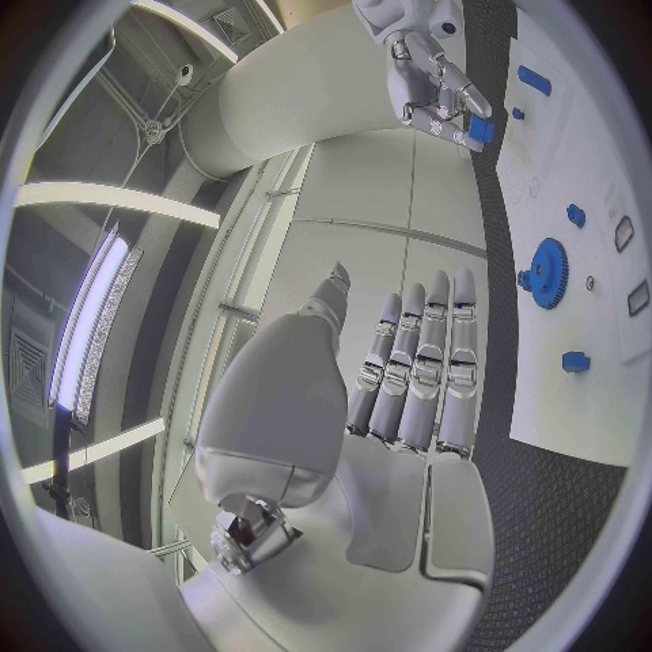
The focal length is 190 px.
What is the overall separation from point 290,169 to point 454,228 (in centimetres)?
205.6

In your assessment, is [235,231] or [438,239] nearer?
[438,239]

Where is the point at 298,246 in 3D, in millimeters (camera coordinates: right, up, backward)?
(-215, 458, -1226)

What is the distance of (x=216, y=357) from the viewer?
6.197ft

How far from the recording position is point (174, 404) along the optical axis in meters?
1.531

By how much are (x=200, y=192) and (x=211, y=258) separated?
84.4cm

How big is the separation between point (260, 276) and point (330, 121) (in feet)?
4.396

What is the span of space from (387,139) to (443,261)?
994mm

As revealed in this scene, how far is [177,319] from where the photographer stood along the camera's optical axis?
157.6 cm

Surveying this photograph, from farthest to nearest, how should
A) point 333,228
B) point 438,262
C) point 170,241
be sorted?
1. point 170,241
2. point 333,228
3. point 438,262

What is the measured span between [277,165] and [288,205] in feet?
2.235

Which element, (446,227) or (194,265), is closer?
(446,227)

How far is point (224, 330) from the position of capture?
1.918 meters

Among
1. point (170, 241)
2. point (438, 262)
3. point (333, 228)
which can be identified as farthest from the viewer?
point (170, 241)

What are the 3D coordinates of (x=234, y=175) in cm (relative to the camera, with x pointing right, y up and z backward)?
(-120.1, 155.1, -186.0)

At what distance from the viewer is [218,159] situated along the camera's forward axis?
1481 mm

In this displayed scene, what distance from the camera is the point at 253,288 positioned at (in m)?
1.858

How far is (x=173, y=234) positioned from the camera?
1616 mm

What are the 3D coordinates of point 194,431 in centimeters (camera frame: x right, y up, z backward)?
(-152.6, -93.7, -165.3)

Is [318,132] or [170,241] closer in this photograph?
[318,132]

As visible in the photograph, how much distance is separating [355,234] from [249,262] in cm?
137.9

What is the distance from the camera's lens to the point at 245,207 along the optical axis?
1875 mm

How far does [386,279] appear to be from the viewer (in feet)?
3.255
